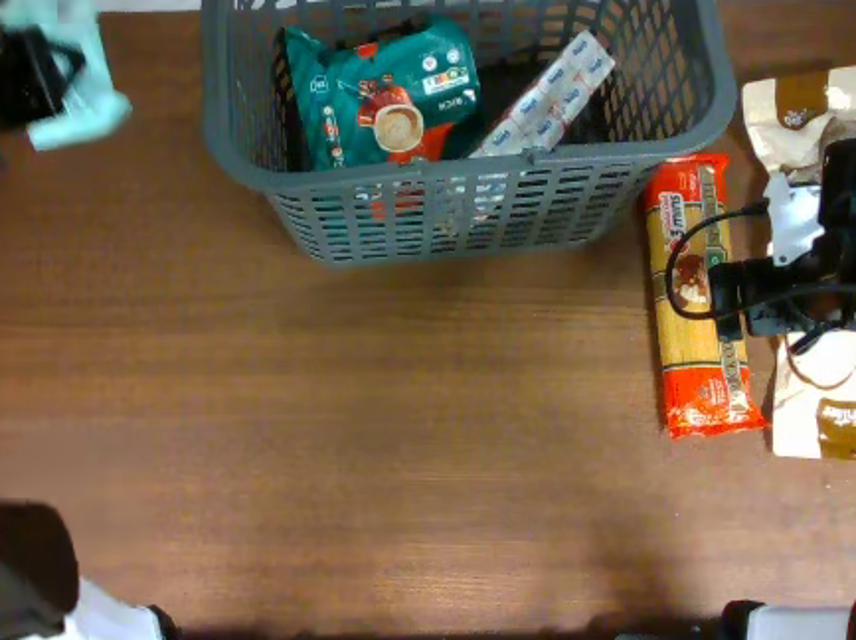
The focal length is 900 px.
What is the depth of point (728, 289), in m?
0.773
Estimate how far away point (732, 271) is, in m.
0.775
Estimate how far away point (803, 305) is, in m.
0.704
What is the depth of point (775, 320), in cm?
74.8
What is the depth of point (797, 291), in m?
0.704
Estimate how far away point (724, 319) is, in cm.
77.6
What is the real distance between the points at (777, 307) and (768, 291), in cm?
1.5
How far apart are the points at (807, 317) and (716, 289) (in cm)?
8.2
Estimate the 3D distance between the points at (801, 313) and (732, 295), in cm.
6.8
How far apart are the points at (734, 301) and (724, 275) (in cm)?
2.3
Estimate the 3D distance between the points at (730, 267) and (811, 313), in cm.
9.1
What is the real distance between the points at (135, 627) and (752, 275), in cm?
55.8
